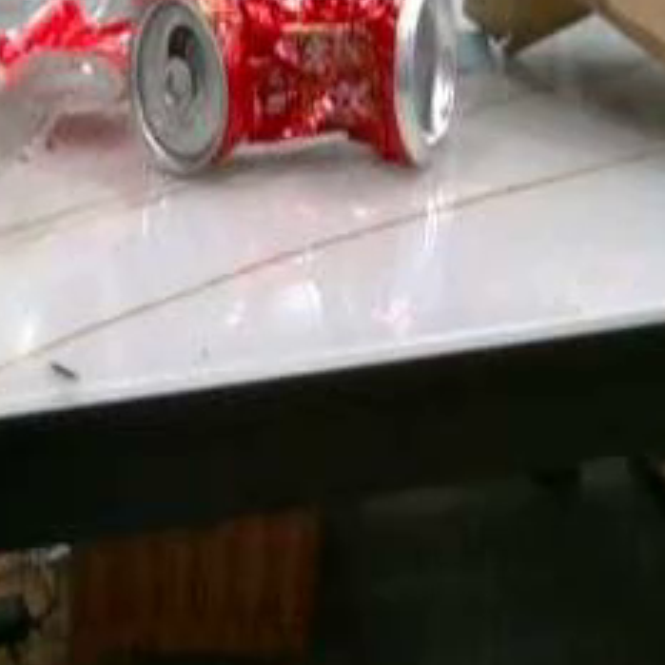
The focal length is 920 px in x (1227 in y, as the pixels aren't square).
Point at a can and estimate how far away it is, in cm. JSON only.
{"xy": [238, 64], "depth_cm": 35.7}
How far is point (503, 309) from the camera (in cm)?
27.6
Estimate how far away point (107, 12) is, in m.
0.447
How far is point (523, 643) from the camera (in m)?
1.148
